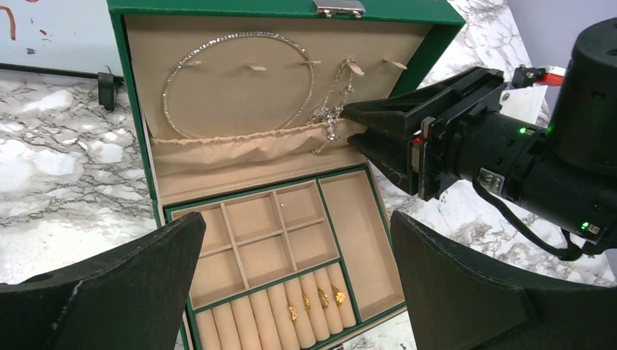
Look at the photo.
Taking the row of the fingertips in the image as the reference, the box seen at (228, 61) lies above it.
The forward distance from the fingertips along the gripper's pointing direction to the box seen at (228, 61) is 100 mm.
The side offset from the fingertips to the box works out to 44 mm left.
